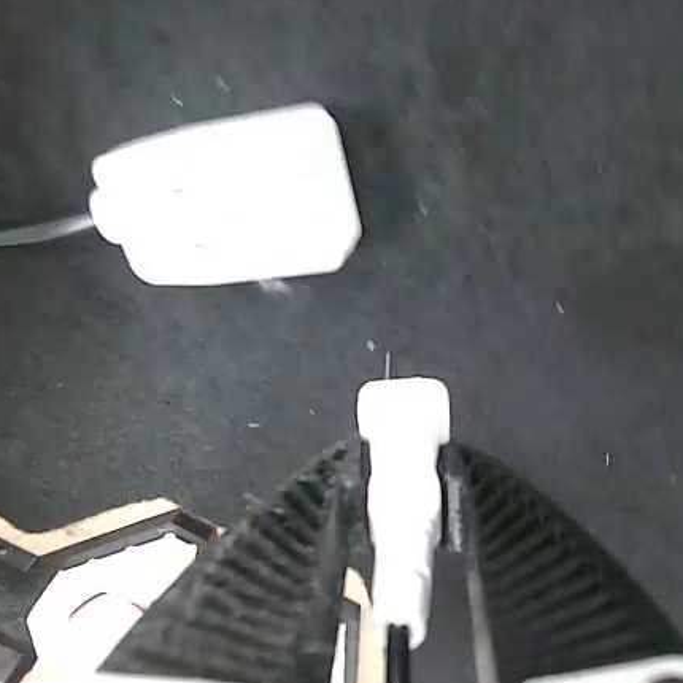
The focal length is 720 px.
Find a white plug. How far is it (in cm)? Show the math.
Position in the image: (402, 412)
Edges: (404, 378), (404, 625)
Apparent size = 625 − 378 = 247 px
True size ≈ 4.3 cm
Distance = focal length × true size ÷ apparent size = 720 × 4.3 ÷ 247 = 12.5 cm
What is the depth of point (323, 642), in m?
0.094
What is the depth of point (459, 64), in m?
0.146
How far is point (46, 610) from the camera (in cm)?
23.3
